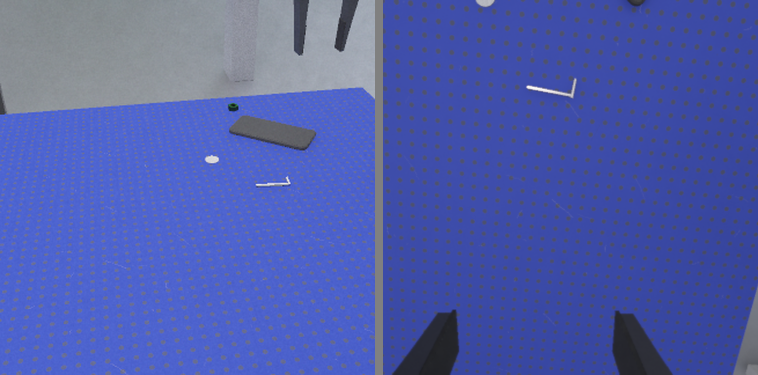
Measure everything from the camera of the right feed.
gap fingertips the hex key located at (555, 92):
28.3 cm
